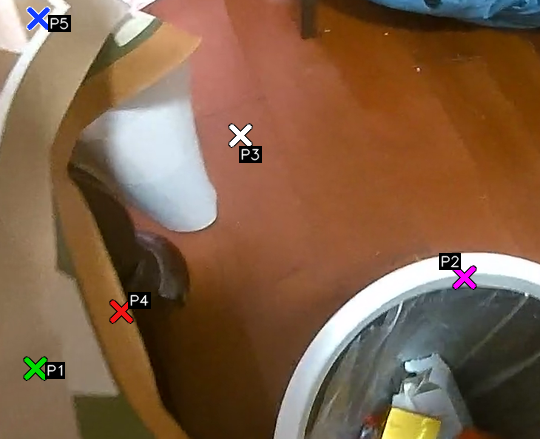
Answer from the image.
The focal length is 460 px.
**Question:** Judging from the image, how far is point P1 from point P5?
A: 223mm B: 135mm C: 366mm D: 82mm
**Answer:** A

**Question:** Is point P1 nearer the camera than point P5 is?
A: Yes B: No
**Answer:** A

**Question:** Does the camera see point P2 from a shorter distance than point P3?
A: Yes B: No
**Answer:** A

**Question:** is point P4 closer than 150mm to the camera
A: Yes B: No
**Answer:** B

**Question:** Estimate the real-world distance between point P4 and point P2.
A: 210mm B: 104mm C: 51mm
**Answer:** A

